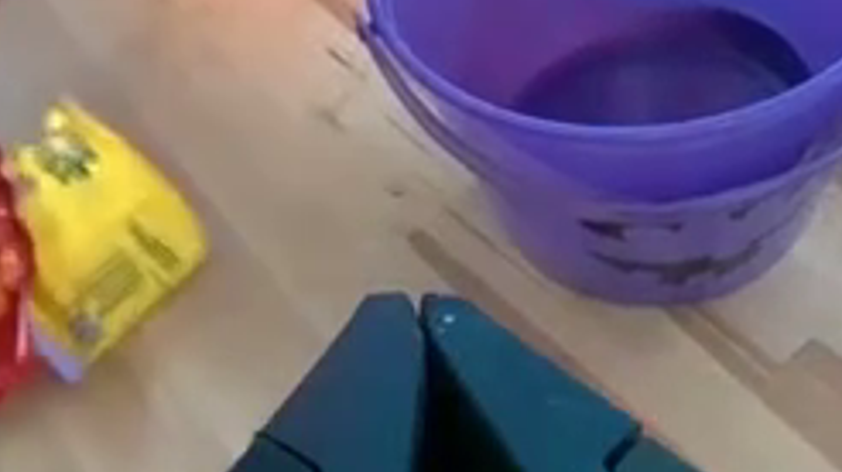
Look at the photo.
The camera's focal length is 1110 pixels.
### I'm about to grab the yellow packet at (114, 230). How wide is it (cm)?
7.4

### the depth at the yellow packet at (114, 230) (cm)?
39.2

